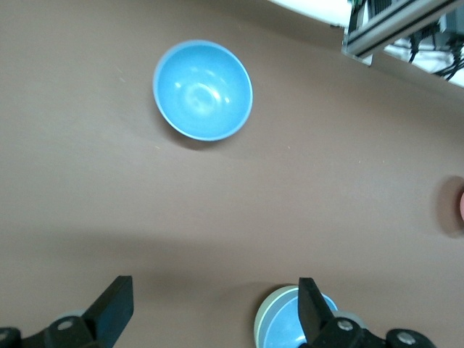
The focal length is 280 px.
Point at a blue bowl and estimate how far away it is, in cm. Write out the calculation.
Location: (201, 83)
Edge pixels: (203, 40), (203, 140)
Size in the image = 140 - 40 = 100 px
Real size ≈ 13.8 cm
Distance from the camera = focal length * real size / size in the image = 280 * 13.8 / 100 = 38.6 cm
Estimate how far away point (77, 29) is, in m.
0.376
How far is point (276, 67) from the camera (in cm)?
46.9
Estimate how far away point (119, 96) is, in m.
0.391
